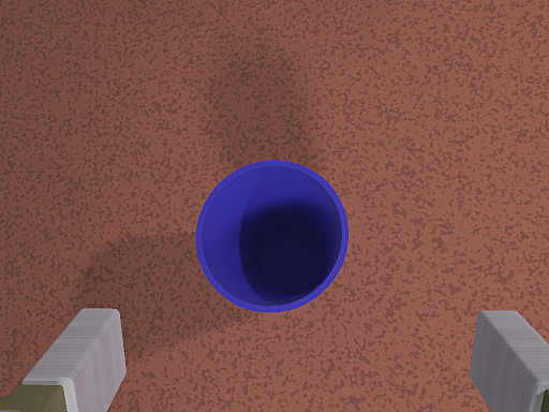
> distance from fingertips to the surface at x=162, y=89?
Close to 29.6 cm.
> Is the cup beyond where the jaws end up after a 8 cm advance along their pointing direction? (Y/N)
Y
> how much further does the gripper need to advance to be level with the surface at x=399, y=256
I'd say 18.1 cm.
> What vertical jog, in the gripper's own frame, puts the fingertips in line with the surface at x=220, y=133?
Roughly 2.2 cm up.
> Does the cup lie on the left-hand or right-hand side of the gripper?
Left, judging by the image.
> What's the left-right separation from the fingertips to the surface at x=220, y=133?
Around 5.2 cm to the left.
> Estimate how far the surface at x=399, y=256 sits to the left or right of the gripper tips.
Just about 7.6 cm to the right.
